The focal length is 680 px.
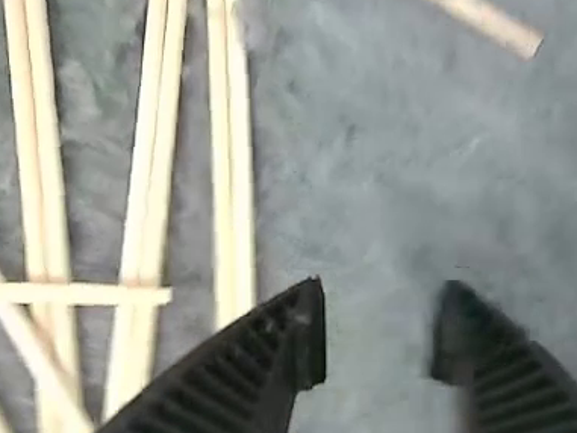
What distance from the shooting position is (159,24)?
210 millimetres

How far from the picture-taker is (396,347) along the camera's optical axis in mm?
218

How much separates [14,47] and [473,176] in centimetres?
14.4

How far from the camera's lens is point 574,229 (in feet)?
0.737

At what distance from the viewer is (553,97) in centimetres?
22.5

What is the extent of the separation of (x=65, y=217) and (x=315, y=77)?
85mm

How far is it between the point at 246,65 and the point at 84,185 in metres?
0.059

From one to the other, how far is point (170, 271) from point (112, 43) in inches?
2.77

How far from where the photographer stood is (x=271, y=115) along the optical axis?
0.215 m

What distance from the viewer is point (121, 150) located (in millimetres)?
210

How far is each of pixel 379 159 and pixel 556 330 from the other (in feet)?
0.275

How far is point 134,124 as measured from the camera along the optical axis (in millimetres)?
210

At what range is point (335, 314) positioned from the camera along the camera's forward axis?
216 mm

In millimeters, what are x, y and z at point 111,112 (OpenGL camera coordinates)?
(-52, 31, -210)

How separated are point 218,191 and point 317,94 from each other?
4.4 centimetres

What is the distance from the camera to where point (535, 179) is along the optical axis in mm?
224

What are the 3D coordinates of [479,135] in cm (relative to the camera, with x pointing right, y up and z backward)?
(6.4, 2.7, -22.2)

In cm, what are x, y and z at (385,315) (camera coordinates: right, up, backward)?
(3.1, -3.2, -21.8)
